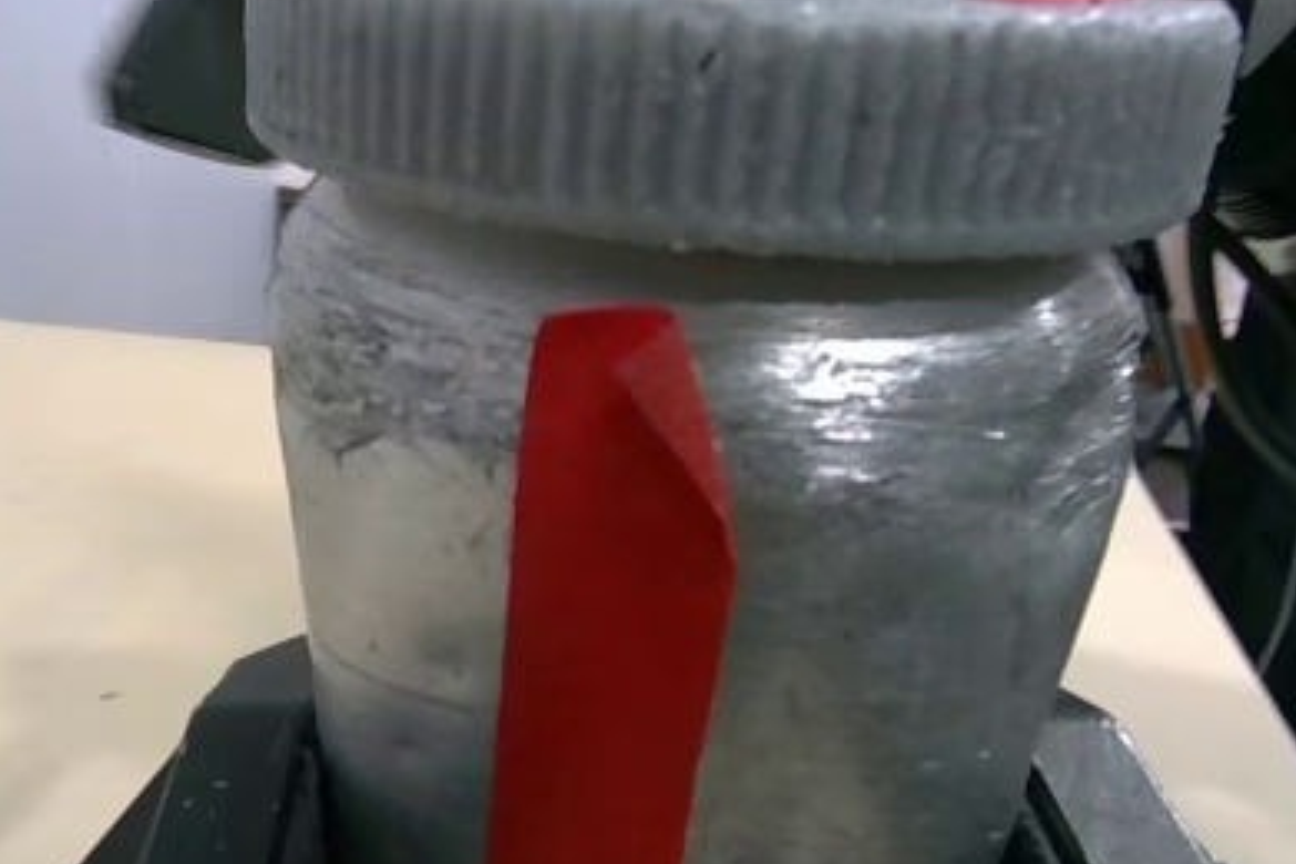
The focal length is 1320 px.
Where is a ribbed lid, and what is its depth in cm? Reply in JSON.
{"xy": [742, 68], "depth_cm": 5.4}
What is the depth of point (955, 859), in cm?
6.7
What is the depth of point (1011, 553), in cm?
6.1
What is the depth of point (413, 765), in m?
0.066
